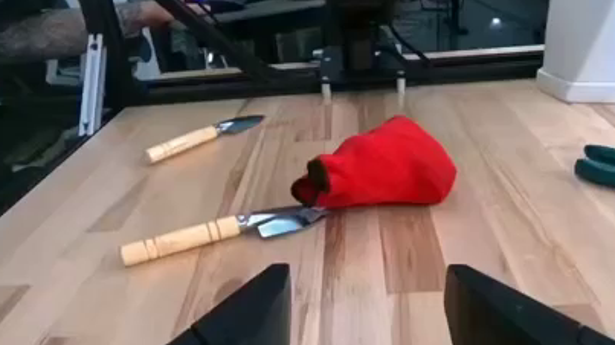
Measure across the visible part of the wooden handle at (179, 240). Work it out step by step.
Physical span ≈ 9.2 cm
Edge pixels: (123, 257), (239, 224)
Apparent span = √((239 - 123)² + (257 - 224)²) = 121 px
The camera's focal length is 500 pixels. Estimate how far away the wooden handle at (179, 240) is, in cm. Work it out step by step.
Depth = focal length × physical span / apparent span = 500 × 9.2 / 121 = 38.0 cm
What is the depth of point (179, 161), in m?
0.555
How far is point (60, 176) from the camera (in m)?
0.543
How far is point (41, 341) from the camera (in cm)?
31.8
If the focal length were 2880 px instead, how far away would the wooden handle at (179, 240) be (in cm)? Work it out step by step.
Depth = focal length × physical span / apparent span = 2880 × 9.2 / 121 = 219.0 cm
